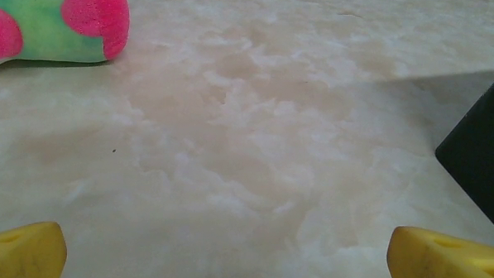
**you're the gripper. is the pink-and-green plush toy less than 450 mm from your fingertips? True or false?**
true

